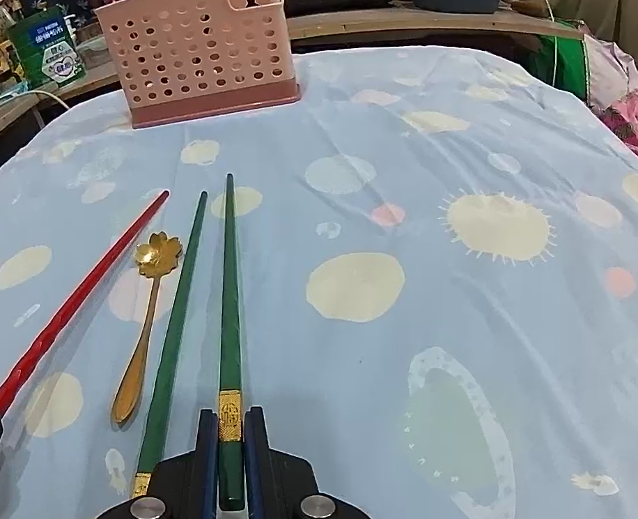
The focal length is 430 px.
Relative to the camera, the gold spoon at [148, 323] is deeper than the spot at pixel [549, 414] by 5 cm.
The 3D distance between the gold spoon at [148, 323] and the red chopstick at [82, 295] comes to 5 cm.
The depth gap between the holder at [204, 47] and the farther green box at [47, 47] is 30 cm.
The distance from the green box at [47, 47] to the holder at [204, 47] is 57 cm.
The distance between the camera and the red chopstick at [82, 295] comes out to 20 cm.
